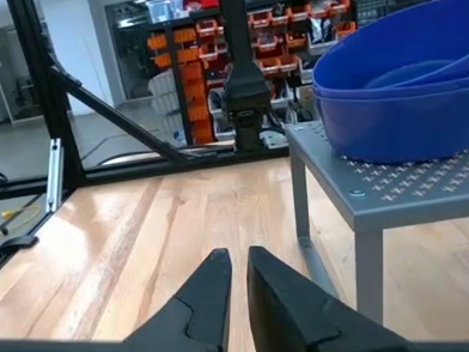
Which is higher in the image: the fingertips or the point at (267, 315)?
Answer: The fingertips.
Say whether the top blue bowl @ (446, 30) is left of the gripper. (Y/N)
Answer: N.
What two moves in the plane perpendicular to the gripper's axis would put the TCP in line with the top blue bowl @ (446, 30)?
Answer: Right: 163 mm, then up: 70 mm.
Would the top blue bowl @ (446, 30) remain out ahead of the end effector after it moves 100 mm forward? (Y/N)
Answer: Y.
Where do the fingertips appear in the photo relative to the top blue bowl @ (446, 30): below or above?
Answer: Below.
